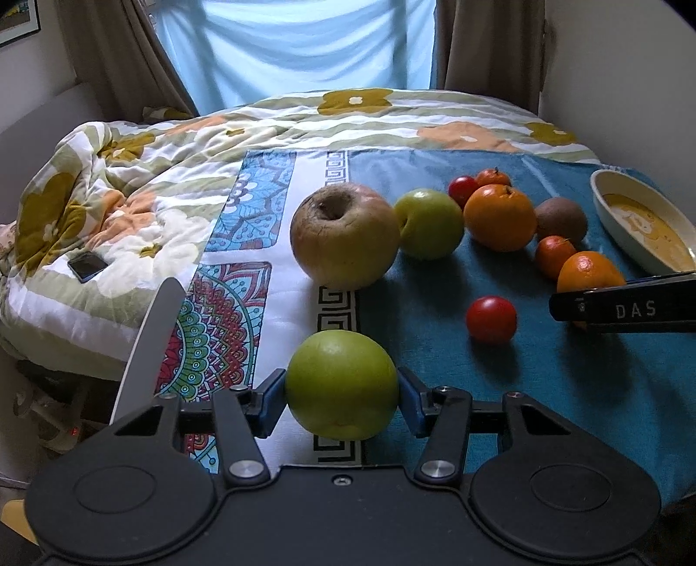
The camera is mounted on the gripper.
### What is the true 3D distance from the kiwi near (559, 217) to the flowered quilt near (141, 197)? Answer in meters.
Estimated: 0.946 meters.

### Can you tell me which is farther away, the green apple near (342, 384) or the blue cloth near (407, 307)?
The blue cloth sits farther back.

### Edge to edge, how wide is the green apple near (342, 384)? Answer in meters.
Looks like 0.047 meters.

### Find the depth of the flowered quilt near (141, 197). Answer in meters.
About 0.754 meters.

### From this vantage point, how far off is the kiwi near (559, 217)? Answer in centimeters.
23.1 centimeters.

